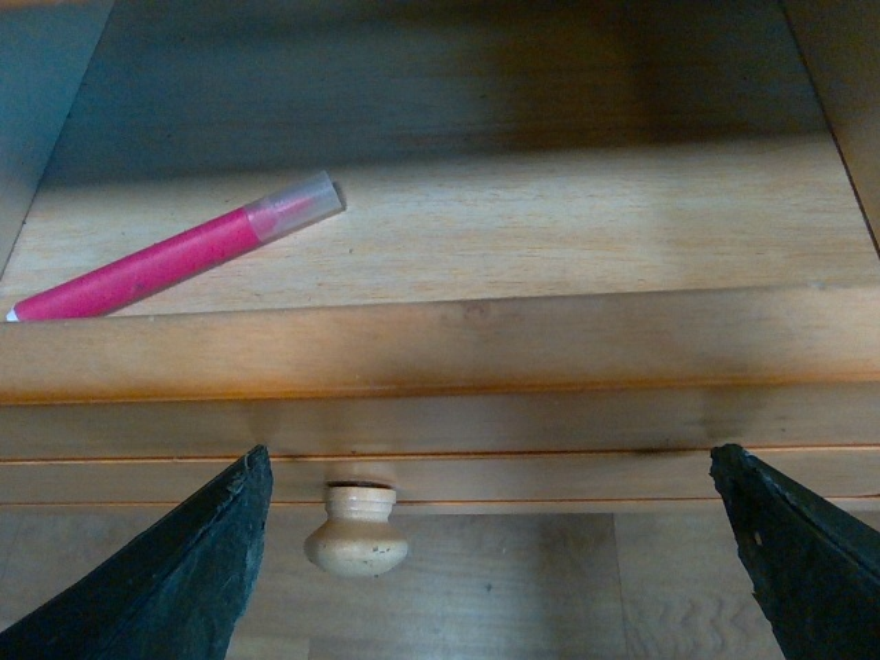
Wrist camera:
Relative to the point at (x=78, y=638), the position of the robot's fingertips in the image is higher.
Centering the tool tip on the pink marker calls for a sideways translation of 10 cm to the left.
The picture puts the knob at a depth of 11 cm.
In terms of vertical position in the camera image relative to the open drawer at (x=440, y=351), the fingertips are further down.
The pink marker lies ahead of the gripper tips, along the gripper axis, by 10 cm.
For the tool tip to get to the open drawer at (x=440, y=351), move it 1 cm to the left, 3 cm up and 1 cm back.
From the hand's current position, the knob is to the left.
